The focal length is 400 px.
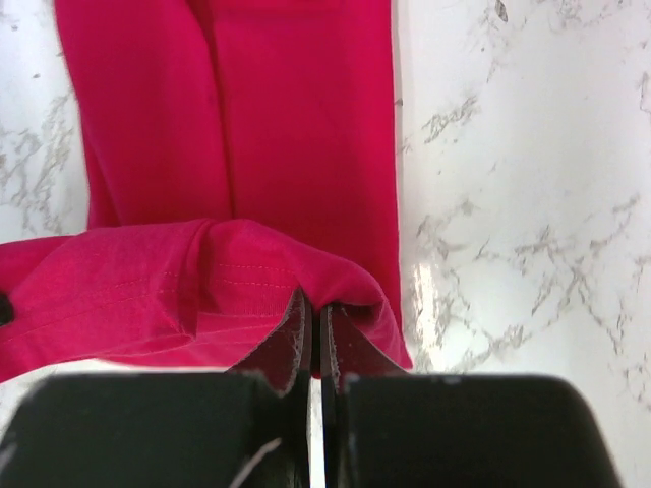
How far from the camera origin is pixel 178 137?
0.807 feet

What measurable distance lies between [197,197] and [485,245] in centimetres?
17.9

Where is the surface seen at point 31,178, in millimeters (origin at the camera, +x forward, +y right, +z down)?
(275, -205, -47)

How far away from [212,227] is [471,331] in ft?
0.56

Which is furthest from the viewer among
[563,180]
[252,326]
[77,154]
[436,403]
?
[77,154]

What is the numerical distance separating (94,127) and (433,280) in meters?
0.23

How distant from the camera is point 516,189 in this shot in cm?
23.8

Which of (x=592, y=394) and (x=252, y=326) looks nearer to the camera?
(x=252, y=326)

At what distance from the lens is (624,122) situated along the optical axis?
0.756 ft

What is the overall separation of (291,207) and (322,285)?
12.2 cm

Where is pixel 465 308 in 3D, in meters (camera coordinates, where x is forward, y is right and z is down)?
(0.243, 0.087, 0.039)

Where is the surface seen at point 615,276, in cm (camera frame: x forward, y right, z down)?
(23.2, 17.3, 1.8)

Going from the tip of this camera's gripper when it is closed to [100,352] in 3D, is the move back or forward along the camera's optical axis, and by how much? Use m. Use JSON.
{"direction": "forward", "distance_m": 0.021}

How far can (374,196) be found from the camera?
0.789 ft

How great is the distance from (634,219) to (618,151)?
40mm

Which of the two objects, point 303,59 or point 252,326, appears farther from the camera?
point 303,59

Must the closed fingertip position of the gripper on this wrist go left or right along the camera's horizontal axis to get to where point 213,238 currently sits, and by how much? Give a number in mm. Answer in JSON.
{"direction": "left", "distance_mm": 41}

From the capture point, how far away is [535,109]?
23.6 cm

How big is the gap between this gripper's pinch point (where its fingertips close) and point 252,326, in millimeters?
34

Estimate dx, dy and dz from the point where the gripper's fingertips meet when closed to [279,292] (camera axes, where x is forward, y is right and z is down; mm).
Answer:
(0, -15, -3)

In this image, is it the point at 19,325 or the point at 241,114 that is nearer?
the point at 19,325

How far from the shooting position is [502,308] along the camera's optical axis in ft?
0.79

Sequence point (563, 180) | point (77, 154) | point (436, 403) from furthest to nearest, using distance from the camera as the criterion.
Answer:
point (77, 154)
point (563, 180)
point (436, 403)

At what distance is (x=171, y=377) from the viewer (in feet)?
0.11

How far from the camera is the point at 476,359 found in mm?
243

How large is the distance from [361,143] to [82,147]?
18.5 centimetres

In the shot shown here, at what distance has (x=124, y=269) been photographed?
0.514 feet
